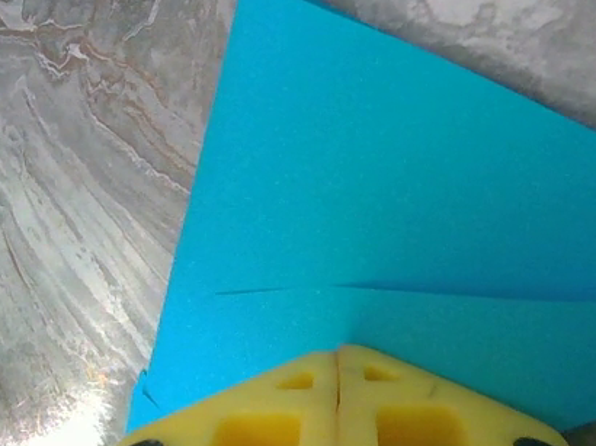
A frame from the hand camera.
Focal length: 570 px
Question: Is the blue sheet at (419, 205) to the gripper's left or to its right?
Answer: right

